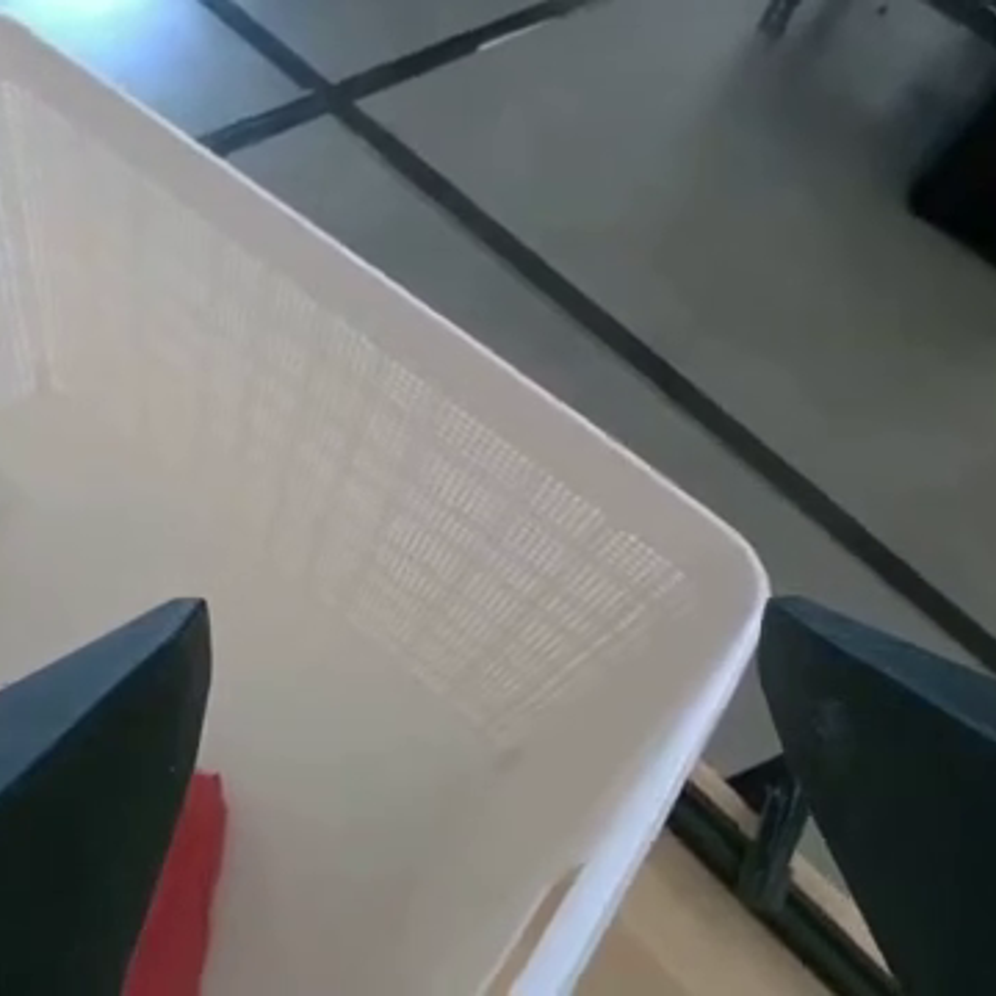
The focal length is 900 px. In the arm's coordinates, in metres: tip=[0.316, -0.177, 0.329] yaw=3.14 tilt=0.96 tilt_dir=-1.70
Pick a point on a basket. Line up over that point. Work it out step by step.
Basket: pixel (20, 289)
Going straight down, the gripper lands at: (318, 970)
Offset right in the image ~ -0.167 m
Offset up in the image ~ 0.278 m
Image right, in the arm's axes = (cos(yaw), sin(yaw)) = (cos(3.14), sin(3.14)) = (-1.000, 0.002)
Image up, in the arm's axes = (-sin(yaw), cos(yaw)) = (-0.002, -1.000)
Move = offset right * image right + offset up * image up = -0.167 * (-1.000, 0.002) + 0.278 * (-0.002, -1.000) = (0.166, -0.278) m
Goal = tip + move = (0.316, -0.177) + (0.166, -0.278) = (0.482, -0.455) m
Distance to move = sqrt(0.166**2 + (-0.278)**2) = 0.324 m
Lined up to begin with (within 0.02 m)? 0.324 >= 0.02, so no
